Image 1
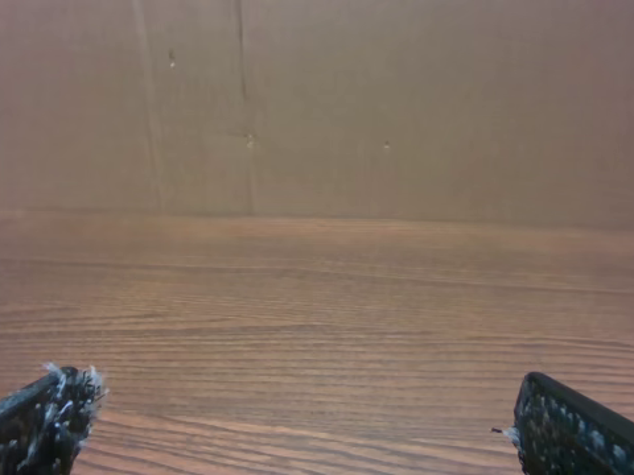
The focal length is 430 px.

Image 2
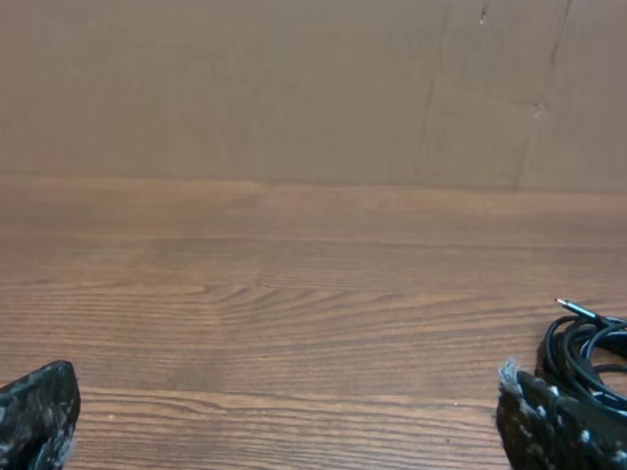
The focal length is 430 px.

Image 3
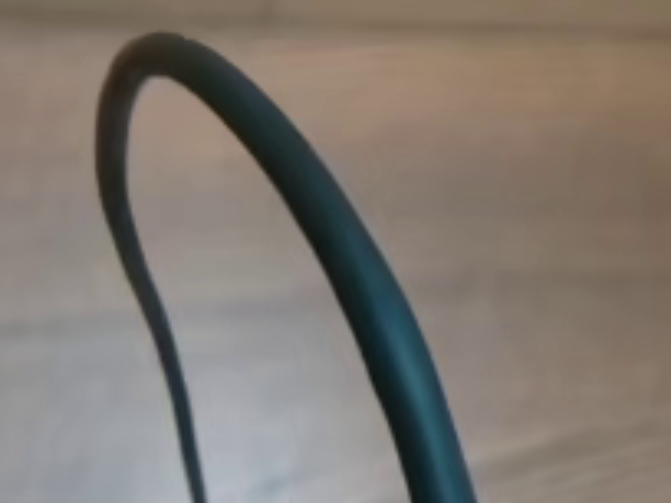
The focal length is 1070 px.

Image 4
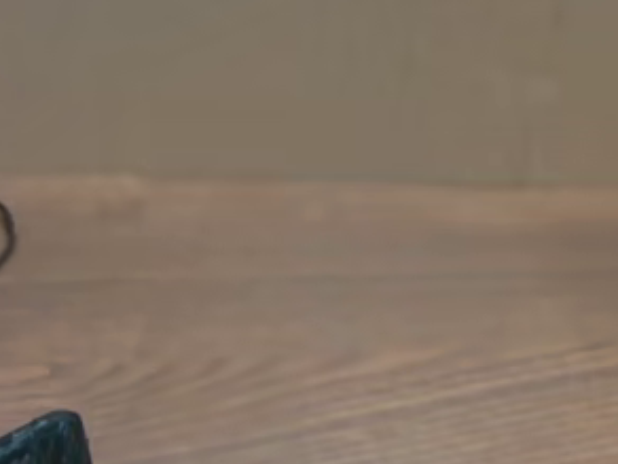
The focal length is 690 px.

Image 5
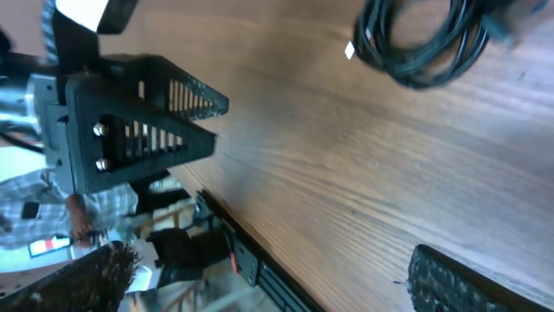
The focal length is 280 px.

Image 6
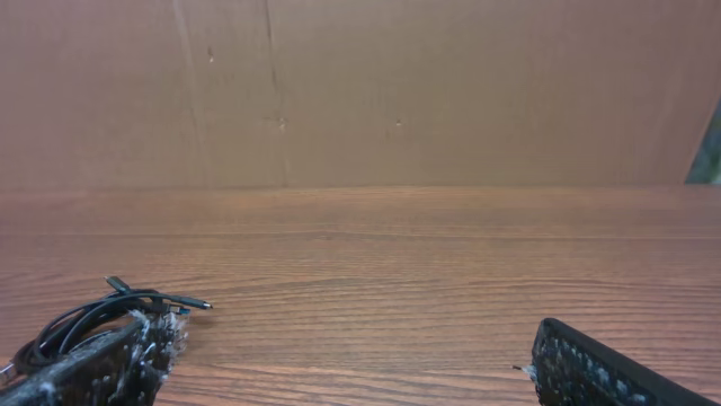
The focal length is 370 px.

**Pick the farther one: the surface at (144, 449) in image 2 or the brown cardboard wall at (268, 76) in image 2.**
brown cardboard wall at (268, 76) in image 2

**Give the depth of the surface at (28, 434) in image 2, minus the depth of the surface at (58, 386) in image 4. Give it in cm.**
-35.1

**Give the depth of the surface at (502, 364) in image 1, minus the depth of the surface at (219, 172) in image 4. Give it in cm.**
-30.5

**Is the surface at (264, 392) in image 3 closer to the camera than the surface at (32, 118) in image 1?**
Yes.

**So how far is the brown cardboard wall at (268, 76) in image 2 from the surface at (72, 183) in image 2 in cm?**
31.3

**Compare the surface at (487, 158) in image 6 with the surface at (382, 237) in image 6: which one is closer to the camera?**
surface at (382, 237) in image 6

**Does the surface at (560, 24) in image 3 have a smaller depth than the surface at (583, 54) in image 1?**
No.

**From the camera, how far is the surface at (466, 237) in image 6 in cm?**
47.6

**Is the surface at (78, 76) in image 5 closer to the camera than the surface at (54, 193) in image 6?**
Yes.

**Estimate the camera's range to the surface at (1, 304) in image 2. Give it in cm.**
36.5

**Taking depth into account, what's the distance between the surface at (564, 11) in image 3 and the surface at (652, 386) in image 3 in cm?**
23.8

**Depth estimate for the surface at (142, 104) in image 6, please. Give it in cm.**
61.1

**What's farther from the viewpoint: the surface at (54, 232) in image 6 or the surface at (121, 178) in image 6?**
surface at (121, 178) in image 6

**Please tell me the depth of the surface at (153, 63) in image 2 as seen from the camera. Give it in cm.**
54.7

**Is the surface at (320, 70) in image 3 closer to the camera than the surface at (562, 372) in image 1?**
No.

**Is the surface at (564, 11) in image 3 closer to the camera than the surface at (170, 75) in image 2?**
No.

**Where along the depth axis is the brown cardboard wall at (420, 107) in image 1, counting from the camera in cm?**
56.5

